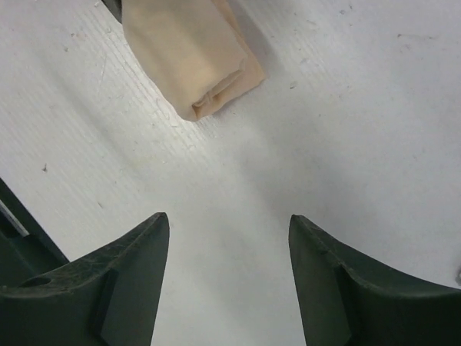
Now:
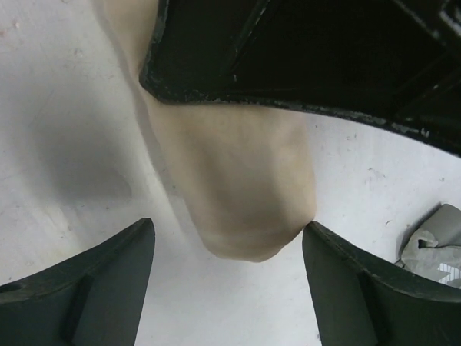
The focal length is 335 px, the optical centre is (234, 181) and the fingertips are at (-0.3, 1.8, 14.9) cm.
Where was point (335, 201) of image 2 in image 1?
[367, 83]
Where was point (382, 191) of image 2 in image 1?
[441, 57]
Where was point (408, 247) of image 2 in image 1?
out of view
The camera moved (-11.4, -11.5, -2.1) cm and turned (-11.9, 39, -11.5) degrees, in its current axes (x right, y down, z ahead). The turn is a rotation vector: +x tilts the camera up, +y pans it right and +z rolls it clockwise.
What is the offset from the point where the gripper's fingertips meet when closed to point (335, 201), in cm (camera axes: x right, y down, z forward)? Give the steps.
Match in image 1: (367, 83)
Lens distortion: small
Without the rotation = (367, 83) rotated by (11.9, -39, 11.5) degrees = (157, 13)
Disparity in y = 13 - 201 = -188 px
Pixels from centre = 13 - 181 = -168 px
Depth = (focal length * move down - pixels from centre * move ahead) / disparity = (335 * (-11.5) - (-168) * (-2.1)) / (-188) = (-3852.5 - 352.8) / (-188) = -4205.3 / (-188) = 22.4 cm
Right of the camera = (x - centre x) * depth / focal length = (335 - 234) * 22.4 / 335 = 6.8 cm
Down from the camera = (y - centre y) * depth / focal length = (201 - 181) * 22.4 / 335 = 1.3 cm
Offset = (right, down, depth) - fingertips = (6.8, 1.3, 22.4) - (-0.3, 1.8, 14.9) = (7.1, -0.5, 7.5) cm
Would the fingertips close on that exact spot? no
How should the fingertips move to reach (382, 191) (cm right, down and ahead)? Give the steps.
Match in image 1: (441, 57)
Lens distortion: small
Without the rotation = (441, 57) rotated by (11.9, -39, 11.5) degrees = (222, 18)
Disparity in y = 18 - 191 = -173 px
Pixels from centre = 18 - 181 = -163 px
Depth = (focal length * move down - pixels from centre * move ahead) / disparity = (335 * (-11.5) - (-163) * (-2.1)) / (-173) = (-3852.5 - 342.3) / (-173) = -4194.8 / (-173) = 24.2 cm
Right of the camera = (x - centre x) * depth / focal length = (382 - 234) * 24.2 / 335 = 10.7 cm
Down from the camera = (y - centre y) * depth / focal length = (191 - 181) * 24.2 / 335 = 0.7 cm
Offset = (right, down, depth) - fingertips = (10.7, 0.7, 24.2) - (-0.3, 1.8, 14.9) = (11.0, -1.1, 9.3) cm
Would the fingertips close on that exact spot? no
